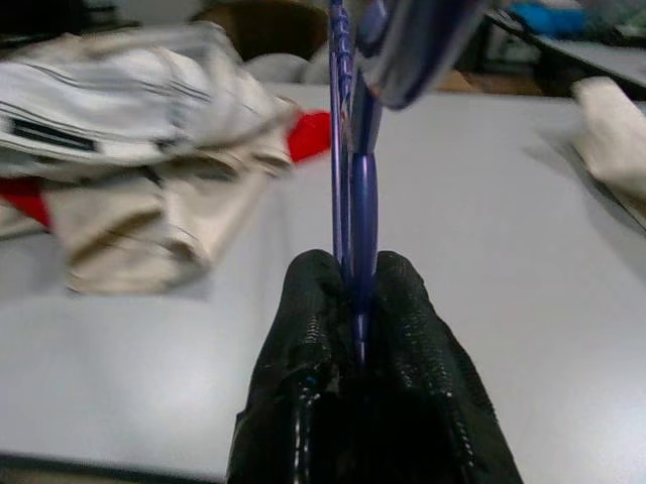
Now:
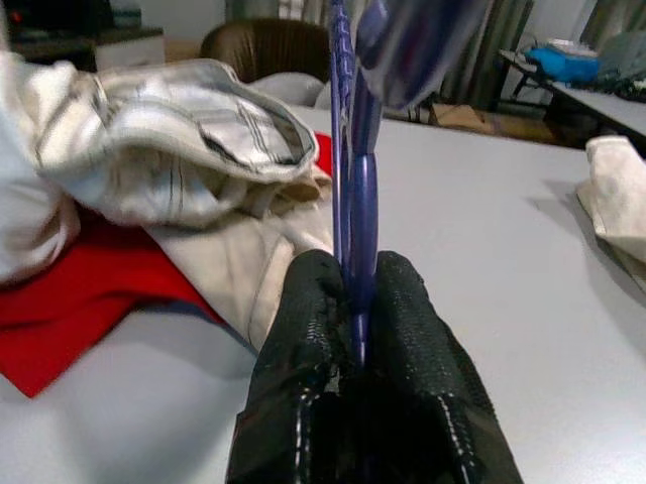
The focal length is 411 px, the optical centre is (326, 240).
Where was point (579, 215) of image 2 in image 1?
[575, 160]
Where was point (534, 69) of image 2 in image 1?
[519, 26]
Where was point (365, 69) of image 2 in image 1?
on the gripper
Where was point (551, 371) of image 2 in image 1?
[561, 299]
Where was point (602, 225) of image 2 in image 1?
[598, 168]
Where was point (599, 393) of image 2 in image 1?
[605, 313]
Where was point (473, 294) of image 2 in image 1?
[484, 241]
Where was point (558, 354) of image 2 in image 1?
[566, 284]
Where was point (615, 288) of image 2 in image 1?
[613, 224]
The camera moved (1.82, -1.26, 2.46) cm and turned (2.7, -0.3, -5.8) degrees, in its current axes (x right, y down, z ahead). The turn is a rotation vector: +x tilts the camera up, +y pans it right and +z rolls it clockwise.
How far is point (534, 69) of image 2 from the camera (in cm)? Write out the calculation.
Match in image 1: (519, 26)
Lens distortion: small
Corrected for the turn = (519, 26) rotated by (-2.7, 0.3, 5.8) degrees = (537, 70)
Shift in x = 537 - 534 = 3 px, too small to triangulate
Estimated depth ≈ 137.1 cm
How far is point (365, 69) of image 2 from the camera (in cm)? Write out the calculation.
Match in image 1: it moves with the camera, so can't triangulate
Estimated depth ≈ 6.4 cm
